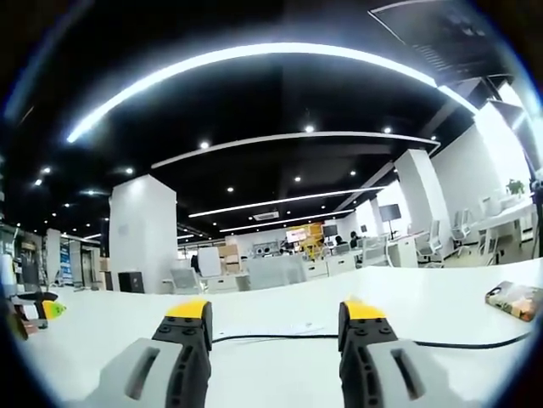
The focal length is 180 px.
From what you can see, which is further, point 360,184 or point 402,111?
point 360,184

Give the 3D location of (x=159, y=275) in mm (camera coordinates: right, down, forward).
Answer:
(-1838, 950, 2328)

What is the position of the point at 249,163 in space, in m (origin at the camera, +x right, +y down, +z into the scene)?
(-0.492, -1.065, 3.506)

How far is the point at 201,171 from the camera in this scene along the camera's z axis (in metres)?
3.436

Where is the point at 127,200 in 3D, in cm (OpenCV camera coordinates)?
(-252.2, -27.8, 232.3)

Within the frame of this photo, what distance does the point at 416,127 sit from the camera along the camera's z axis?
8.314ft

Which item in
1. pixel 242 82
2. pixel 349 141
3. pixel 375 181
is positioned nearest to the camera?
pixel 242 82

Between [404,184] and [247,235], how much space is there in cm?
447.8

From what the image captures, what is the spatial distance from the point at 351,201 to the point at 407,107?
344.1 cm

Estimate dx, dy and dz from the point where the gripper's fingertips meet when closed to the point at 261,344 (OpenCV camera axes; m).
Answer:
(-0.035, 0.189, 0.151)

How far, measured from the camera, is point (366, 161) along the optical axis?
3.907 meters

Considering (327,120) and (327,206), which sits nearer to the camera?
(327,120)

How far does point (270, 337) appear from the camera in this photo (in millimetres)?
307

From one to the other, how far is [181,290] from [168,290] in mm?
525

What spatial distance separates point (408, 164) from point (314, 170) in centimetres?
228.6

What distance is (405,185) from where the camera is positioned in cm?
329.8

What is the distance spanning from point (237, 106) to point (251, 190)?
2682mm

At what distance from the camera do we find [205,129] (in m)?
2.399

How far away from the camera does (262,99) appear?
206.9cm

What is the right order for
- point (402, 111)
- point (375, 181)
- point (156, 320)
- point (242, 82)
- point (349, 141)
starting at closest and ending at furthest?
1. point (156, 320)
2. point (242, 82)
3. point (402, 111)
4. point (349, 141)
5. point (375, 181)

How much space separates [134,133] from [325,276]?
348.9cm

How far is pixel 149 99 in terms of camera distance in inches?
60.04

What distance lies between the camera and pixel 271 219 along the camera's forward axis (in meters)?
5.061

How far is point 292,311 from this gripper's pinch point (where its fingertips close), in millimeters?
405

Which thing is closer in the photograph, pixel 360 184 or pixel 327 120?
pixel 327 120

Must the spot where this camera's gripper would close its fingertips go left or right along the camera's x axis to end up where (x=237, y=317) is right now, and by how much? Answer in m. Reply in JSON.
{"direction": "left", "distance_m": 0.119}

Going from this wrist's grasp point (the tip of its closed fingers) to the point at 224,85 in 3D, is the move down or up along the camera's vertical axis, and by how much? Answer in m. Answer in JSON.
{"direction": "up", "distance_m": 1.667}
